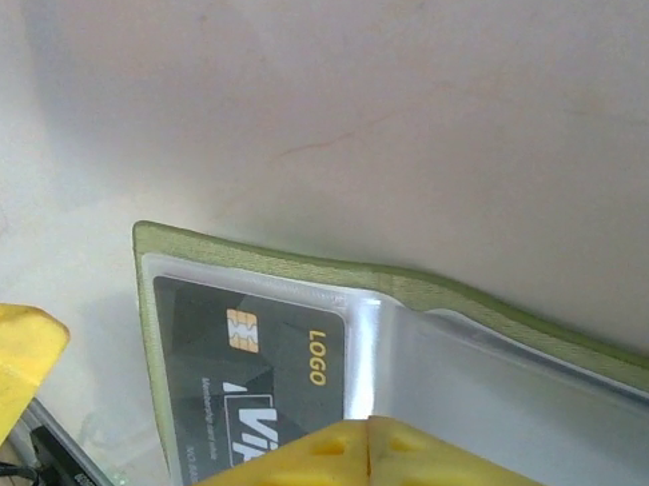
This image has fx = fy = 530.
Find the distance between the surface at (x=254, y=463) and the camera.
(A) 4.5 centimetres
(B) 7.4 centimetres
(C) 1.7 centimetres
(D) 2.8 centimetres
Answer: (B)
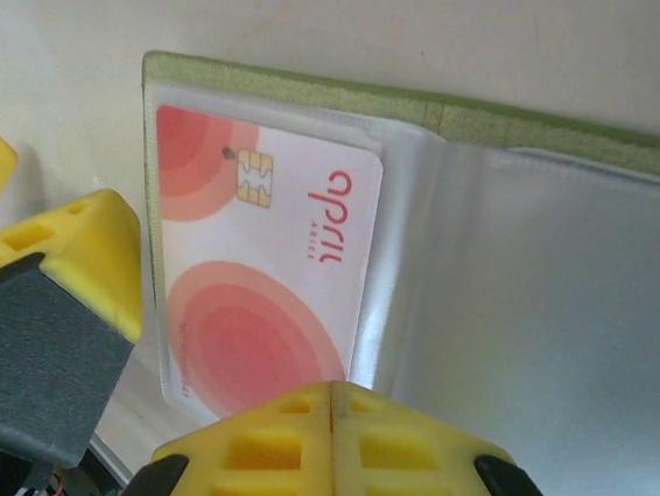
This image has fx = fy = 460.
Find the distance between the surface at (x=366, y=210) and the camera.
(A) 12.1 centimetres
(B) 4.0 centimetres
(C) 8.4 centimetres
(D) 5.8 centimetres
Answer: (C)
